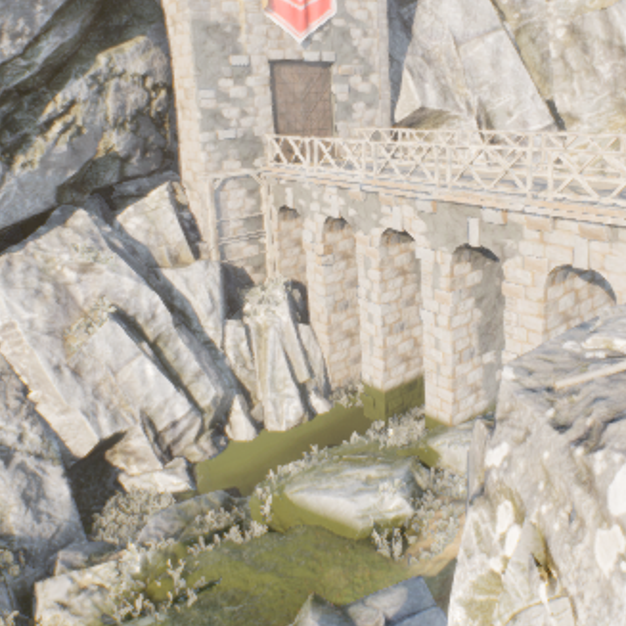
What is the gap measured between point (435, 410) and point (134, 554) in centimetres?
862

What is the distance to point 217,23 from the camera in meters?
20.7

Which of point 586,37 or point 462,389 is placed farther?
point 586,37

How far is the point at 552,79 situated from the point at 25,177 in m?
23.6

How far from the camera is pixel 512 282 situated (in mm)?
14870

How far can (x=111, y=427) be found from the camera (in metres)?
19.0

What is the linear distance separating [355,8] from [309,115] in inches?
195

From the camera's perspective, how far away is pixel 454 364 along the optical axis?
17.6 metres

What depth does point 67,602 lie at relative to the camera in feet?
49.2

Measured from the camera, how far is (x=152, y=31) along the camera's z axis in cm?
2116

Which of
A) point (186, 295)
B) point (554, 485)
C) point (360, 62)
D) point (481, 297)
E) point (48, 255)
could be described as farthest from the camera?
point (360, 62)

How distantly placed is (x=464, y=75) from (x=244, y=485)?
2025cm

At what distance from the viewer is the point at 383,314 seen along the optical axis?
19.6 metres

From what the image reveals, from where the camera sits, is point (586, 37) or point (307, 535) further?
point (586, 37)

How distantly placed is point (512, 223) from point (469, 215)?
134cm

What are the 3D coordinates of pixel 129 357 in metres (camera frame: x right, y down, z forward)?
(-5.34, 1.13, 19.36)

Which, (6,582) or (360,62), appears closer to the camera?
(6,582)

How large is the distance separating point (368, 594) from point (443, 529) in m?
2.15

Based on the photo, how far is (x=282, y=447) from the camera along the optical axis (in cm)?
2081

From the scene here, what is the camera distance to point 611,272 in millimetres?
12556

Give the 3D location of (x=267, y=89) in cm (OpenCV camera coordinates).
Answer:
(-170, -853, 2244)

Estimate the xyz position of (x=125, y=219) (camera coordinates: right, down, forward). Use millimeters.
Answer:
(-6374, -3381, 21706)

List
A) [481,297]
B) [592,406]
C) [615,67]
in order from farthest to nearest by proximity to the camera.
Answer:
[615,67], [481,297], [592,406]
